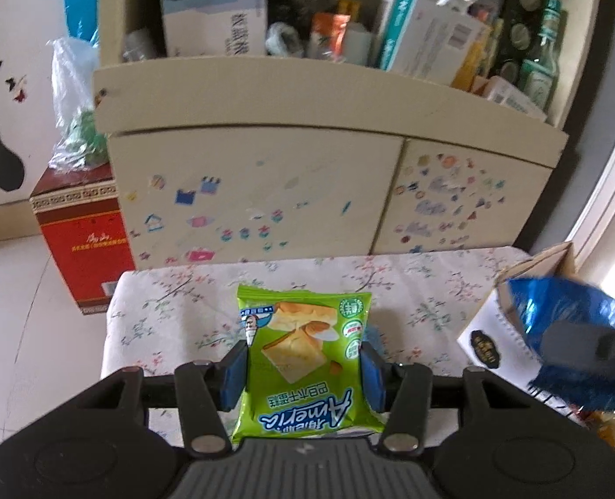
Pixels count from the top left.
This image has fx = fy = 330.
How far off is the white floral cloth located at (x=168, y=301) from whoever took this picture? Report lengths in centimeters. Its depth is about 28.6 centimeters.
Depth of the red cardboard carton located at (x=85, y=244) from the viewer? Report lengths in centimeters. About 46.3 centimeters.
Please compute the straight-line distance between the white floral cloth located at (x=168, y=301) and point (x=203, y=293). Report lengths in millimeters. Around 35 millimeters, point to point.
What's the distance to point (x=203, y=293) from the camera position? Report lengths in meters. I'd estimate 0.304 meters.
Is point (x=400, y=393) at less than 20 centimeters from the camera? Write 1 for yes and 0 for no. 1
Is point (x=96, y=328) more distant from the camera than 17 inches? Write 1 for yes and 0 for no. 1
